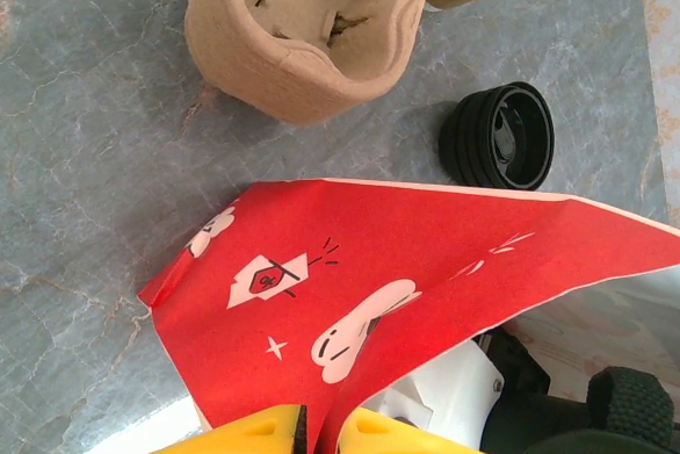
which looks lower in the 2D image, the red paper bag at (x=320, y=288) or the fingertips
The fingertips.
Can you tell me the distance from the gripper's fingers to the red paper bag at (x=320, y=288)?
About 5.8 centimetres.
